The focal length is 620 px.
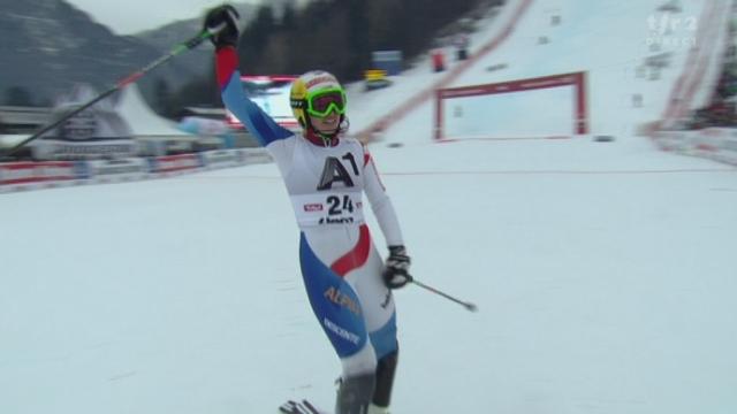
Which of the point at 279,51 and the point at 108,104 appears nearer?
the point at 108,104

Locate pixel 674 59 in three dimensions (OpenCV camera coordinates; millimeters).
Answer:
(18307, -8861, 37312)

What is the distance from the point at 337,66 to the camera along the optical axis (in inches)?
2518

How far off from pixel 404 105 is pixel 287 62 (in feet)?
94.7

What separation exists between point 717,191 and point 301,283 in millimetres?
8004

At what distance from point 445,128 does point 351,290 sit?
31.7 meters

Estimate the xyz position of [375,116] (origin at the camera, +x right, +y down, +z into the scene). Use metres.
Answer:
(0.51, -6.19, 42.66)

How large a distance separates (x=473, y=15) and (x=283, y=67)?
20.7 meters

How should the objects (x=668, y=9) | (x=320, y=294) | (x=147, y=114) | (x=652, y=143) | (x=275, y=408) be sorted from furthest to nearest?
(x=668, y=9), (x=147, y=114), (x=652, y=143), (x=275, y=408), (x=320, y=294)

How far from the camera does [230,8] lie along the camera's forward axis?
300 centimetres

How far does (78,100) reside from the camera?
74.9 ft

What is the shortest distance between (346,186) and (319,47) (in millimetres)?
65974

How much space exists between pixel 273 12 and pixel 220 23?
75182 millimetres

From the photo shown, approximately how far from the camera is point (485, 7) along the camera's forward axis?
65.8m

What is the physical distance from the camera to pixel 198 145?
37.1m

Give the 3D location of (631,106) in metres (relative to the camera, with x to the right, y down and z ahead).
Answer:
(13.16, -5.04, 31.16)

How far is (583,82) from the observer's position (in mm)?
24906

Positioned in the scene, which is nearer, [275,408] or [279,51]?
[275,408]

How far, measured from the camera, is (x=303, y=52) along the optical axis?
2640 inches

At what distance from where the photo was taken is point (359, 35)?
67.8 meters

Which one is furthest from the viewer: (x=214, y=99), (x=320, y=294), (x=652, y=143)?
(x=214, y=99)

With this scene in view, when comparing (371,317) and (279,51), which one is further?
(279,51)

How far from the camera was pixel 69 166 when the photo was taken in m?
18.3
